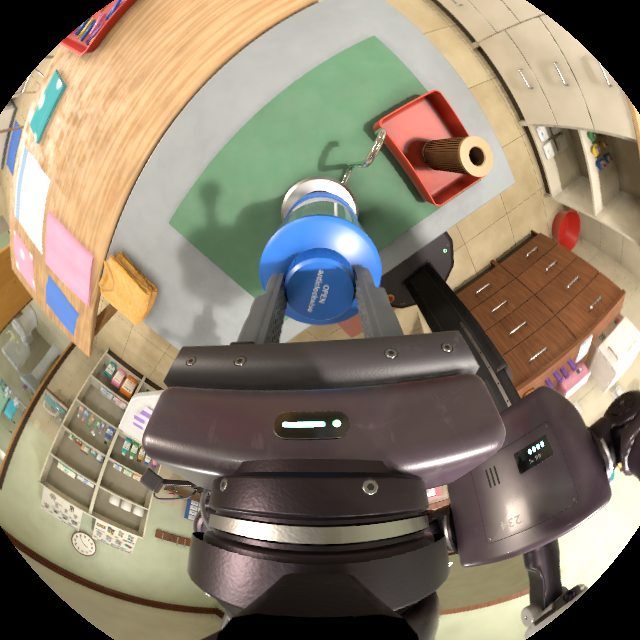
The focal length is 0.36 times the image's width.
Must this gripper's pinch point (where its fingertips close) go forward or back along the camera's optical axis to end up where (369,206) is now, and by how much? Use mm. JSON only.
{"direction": "forward", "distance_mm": 201}

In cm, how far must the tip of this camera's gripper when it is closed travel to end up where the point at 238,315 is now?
40.5

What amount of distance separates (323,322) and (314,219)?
84 millimetres

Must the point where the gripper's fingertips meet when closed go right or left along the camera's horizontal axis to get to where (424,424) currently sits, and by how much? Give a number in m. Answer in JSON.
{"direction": "right", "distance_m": 0.026}

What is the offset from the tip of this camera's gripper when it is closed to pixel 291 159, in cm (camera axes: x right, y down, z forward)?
(-4.7, -23.8, 15.1)

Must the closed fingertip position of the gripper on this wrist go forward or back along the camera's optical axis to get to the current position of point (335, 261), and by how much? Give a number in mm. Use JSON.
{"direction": "back", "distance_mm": 25}

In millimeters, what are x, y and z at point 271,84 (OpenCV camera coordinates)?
(-80, -388, 228)

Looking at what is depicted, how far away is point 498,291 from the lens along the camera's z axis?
1050 millimetres

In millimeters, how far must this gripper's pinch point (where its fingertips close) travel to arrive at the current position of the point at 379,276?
45

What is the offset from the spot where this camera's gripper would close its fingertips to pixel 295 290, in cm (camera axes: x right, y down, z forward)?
(-1.6, 0.8, -1.4)

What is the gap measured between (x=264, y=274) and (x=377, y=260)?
83mm

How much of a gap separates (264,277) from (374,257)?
81 mm

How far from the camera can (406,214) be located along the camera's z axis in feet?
1.208

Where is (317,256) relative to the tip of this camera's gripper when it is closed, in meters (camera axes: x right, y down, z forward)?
(-0.002, -0.012, -0.025)

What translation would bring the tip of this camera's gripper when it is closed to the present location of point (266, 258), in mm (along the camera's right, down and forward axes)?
(-38, -17, -6)

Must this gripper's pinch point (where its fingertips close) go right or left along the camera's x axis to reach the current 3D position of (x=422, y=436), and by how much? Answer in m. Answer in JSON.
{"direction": "right", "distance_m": 0.025}

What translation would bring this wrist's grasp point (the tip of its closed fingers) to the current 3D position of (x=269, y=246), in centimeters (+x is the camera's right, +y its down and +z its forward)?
(-3.5, -2.4, -1.0)

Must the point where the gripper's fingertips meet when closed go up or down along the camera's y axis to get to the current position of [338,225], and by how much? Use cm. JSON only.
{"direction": "up", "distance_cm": 3.5}

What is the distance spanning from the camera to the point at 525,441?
226 millimetres

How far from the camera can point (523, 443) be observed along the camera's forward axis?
8.94 inches
